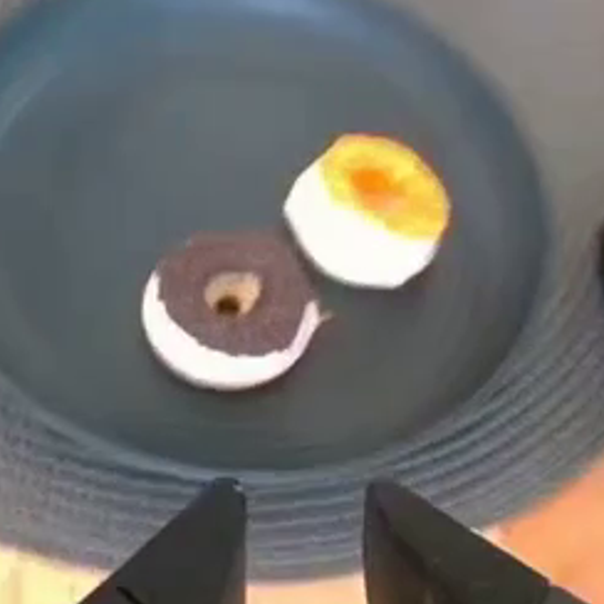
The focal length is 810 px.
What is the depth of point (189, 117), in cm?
28.0
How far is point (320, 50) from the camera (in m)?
0.291
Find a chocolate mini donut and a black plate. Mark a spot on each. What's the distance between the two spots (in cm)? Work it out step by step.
Chocolate mini donut: pixel (231, 315), depth ≈ 24.1 cm
Black plate: pixel (139, 117), depth ≈ 27.8 cm
Gap across the image ≈ 7.9 cm
Depth gap = 27.8 − 24.1 = 3.7 cm
Distance = √(gap across the image² + depth gap²) = √(7.9² + 3.7²) = 8.7 cm
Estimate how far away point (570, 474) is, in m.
0.249
